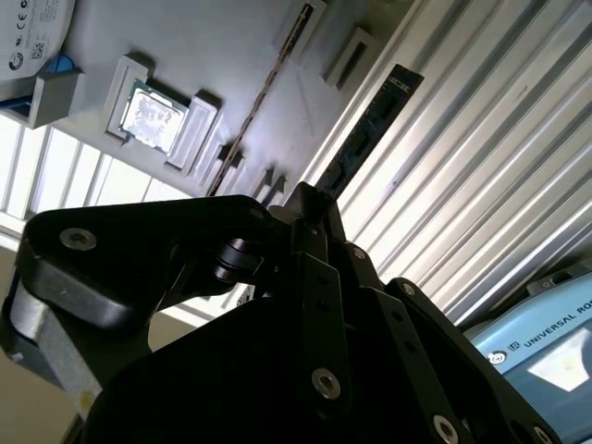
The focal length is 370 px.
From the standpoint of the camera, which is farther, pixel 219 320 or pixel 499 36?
pixel 499 36

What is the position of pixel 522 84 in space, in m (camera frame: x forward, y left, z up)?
(0.243, -0.152, 0.092)

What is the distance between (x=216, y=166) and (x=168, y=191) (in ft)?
0.186

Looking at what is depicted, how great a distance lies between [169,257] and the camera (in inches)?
3.23

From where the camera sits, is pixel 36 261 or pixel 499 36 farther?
pixel 499 36

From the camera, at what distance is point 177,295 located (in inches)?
3.76

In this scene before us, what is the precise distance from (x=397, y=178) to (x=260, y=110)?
11.3 centimetres

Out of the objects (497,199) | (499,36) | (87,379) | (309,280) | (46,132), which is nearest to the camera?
(87,379)

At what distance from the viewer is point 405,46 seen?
232 mm

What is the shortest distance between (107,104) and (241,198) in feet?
0.574

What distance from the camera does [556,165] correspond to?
27.0 cm

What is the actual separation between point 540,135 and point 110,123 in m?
0.299

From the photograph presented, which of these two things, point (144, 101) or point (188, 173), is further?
point (188, 173)

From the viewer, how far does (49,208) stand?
11.76 inches

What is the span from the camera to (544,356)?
320mm

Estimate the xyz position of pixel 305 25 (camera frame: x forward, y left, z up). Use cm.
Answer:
(20.9, -0.6, 11.2)

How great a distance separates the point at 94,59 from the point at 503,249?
33.9 centimetres

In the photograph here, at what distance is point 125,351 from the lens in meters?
0.068

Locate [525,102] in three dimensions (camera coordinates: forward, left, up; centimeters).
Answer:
(24.8, -15.8, 8.2)

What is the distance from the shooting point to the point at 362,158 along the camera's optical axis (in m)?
0.136

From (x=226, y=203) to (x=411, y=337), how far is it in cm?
6.2

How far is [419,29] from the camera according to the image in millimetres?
227

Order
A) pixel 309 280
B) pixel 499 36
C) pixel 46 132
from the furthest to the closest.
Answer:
pixel 46 132 → pixel 499 36 → pixel 309 280
